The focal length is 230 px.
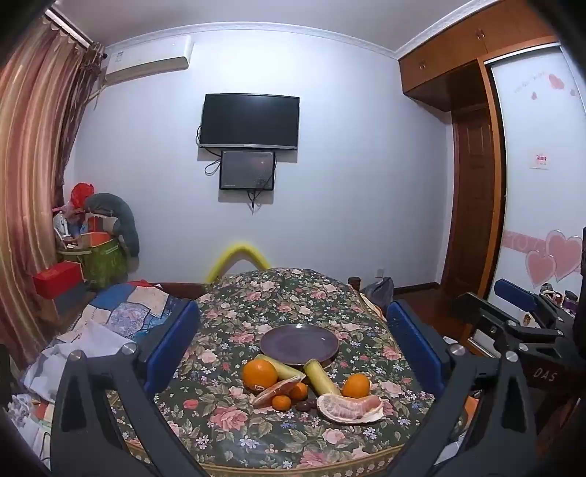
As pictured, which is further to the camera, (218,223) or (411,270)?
(411,270)

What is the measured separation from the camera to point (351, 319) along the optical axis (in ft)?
2.214

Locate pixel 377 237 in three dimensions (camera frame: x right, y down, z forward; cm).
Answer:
(75.5, 0.6, 194.2)

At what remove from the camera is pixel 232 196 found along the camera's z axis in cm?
162.8

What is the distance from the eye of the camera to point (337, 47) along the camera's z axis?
1518mm

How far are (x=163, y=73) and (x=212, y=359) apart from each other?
208.3 cm

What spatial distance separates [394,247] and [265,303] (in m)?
1.651

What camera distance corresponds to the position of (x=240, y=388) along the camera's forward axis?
1.165ft

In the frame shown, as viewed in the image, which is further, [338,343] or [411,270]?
[411,270]

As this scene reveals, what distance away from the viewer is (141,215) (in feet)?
4.889

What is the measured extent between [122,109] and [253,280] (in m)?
1.853

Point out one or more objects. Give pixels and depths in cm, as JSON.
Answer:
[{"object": "round table", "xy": [293, 294], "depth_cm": 81.9}, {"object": "pomelo wedge", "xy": [277, 391], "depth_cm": 32.6}, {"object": "dark purple plate", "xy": [299, 343], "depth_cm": 53.1}, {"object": "dark chestnut", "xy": [303, 404], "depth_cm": 31.3}, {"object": "opened pomelo segment", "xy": [350, 407], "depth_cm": 28.9}]

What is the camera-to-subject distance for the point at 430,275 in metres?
2.209

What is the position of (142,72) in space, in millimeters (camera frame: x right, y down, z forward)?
(-1295, -1400, 1203)

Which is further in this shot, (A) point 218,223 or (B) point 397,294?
(B) point 397,294

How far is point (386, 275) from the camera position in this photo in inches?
81.03

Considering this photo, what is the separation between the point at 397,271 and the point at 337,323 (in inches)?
66.78

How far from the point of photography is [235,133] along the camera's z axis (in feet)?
4.827
